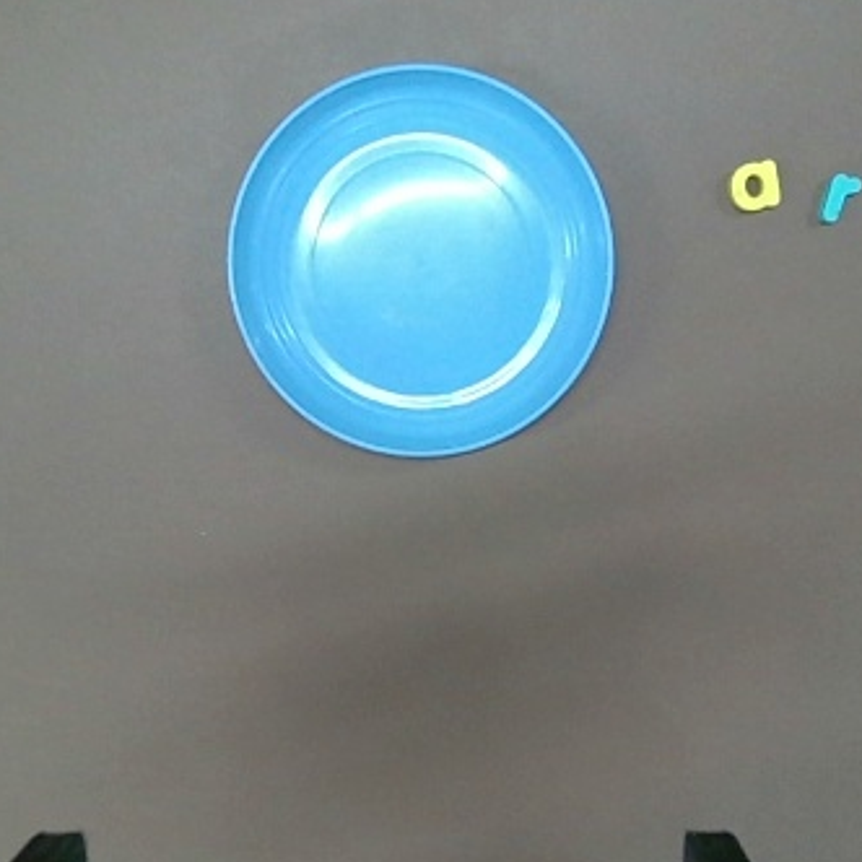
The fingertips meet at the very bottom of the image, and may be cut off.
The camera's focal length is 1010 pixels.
Vertical misalignment, gripper frame, to the blue plate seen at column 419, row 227: how much and which way, in cm? Return JSON. Positive means down.
=> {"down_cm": -15.9}
Would the hand remain short of the blue plate following a 30 cm forward move along its axis? Return JSON.
=> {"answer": true}
